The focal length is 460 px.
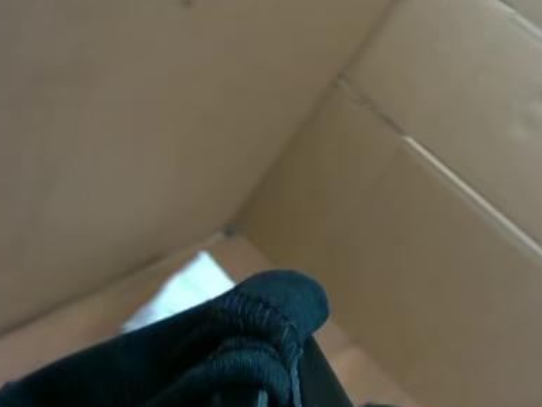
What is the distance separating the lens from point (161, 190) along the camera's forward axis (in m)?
0.698

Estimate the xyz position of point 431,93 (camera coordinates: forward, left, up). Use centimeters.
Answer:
(92.1, -32.8, 22.4)

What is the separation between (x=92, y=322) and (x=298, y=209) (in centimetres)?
53.4

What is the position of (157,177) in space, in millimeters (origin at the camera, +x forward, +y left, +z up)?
(647, 159, 37)

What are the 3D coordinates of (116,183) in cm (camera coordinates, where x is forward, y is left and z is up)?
(57.4, 19.2, 2.6)

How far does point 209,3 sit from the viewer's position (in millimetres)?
425

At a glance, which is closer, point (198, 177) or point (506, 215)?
point (198, 177)

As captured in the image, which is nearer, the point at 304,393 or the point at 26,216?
the point at 304,393

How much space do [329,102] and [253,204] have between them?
0.324m

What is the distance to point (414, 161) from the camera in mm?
965

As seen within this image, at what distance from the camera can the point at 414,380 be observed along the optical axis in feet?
3.483

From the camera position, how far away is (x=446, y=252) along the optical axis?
96.9cm

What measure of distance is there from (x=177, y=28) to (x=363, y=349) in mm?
913

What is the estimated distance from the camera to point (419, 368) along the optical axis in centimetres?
104.8

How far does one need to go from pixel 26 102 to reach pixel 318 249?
32.92 inches

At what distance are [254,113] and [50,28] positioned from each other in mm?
447

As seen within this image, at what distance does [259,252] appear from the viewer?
1.189 m

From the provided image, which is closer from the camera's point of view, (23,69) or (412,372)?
(23,69)

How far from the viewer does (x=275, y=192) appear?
3.719 ft

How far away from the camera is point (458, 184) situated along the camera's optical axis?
0.932m

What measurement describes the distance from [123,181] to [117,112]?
0.148 m

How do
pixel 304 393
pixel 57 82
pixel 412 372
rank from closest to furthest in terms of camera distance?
pixel 304 393, pixel 57 82, pixel 412 372

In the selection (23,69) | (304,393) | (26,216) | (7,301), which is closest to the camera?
(304,393)
